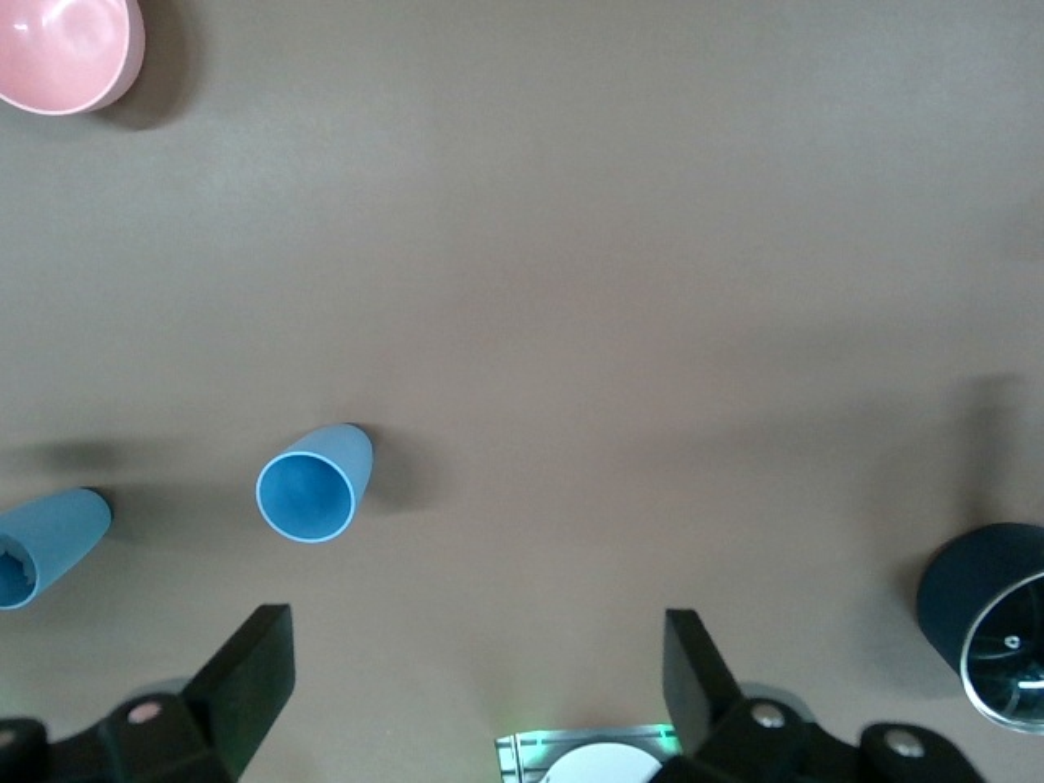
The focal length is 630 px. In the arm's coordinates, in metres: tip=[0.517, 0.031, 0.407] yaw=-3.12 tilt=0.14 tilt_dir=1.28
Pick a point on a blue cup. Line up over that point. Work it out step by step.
Blue cup: at (314, 485)
Going straight down, the gripper lands at: (529, 346)
Gap right in the image ≈ -0.191 m
Gap up in the image ≈ -0.118 m
Image right, in the arm's axes = (cos(yaw), sin(yaw)) = (cos(-3.12), sin(-3.12)) = (-1.000, -0.022)
Image up, in the arm's axes = (-sin(yaw), cos(yaw)) = (0.022, -1.000)
Move = gap right × image right + gap up × image up = -0.191 × (-1.000, -0.022) + (-0.118) × (0.022, -1.000) = (0.188, 0.122) m
Target = tip + move = (0.517, 0.031) + (0.188, 0.122) = (0.705, 0.153) m
Length of the move = √(0.188² + 0.122²) = 0.224 m
Lined up before moving (within 0.02 m)? 0.224 ≥ 0.02, so no
